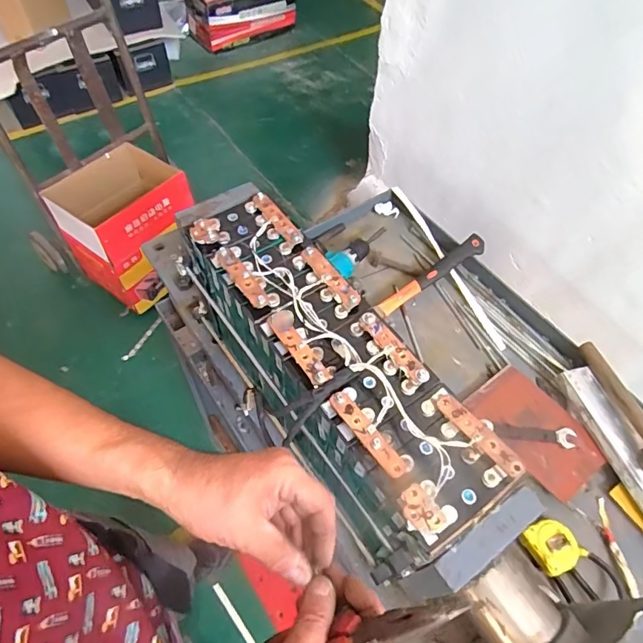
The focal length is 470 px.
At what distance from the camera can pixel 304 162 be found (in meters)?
2.517

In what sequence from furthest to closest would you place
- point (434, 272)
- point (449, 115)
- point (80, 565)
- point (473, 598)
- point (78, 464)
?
point (449, 115) → point (434, 272) → point (473, 598) → point (78, 464) → point (80, 565)

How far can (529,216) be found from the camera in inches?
56.27

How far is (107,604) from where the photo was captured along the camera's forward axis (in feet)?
1.003

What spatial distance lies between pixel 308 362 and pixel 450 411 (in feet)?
0.538

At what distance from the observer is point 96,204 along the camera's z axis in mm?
1688

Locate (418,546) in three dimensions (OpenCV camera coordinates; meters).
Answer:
(0.092, 0.214, 0.456)

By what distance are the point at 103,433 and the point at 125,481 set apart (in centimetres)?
3.9

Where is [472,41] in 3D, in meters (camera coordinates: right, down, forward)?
(0.449, -0.829, 1.407)

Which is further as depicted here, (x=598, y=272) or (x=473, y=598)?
(x=598, y=272)

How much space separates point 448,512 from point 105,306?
5.375 feet

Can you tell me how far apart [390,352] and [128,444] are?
0.303 m

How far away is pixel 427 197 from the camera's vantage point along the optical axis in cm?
170.2

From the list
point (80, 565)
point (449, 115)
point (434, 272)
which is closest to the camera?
point (80, 565)

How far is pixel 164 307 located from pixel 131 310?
0.856m

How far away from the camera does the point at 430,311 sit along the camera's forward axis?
3.137 ft

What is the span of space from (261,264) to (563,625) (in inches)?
20.37

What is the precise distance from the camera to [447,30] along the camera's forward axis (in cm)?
143.5

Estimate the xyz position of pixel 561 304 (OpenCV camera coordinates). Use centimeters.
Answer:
(70.5, -4.9, 140.8)

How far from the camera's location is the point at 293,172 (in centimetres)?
254.3

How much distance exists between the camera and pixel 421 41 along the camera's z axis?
1.500 m

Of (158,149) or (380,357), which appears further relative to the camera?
(158,149)

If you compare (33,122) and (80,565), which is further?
(33,122)
